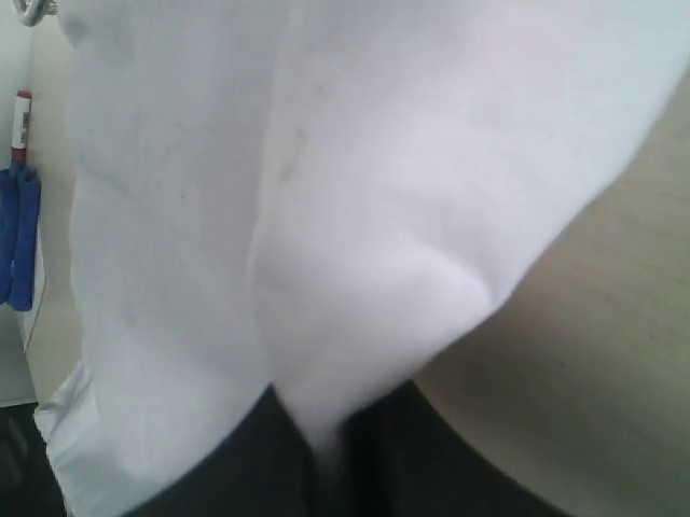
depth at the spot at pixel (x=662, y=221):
9.3 cm
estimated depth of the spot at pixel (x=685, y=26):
9.5 cm
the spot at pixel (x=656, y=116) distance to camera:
9.7 cm
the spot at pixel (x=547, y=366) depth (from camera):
10.9 cm
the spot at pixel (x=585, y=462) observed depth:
10.2 cm
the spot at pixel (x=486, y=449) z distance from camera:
11.9 cm
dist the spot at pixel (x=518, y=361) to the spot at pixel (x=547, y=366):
0.7 cm
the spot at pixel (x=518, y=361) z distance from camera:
11.4 cm
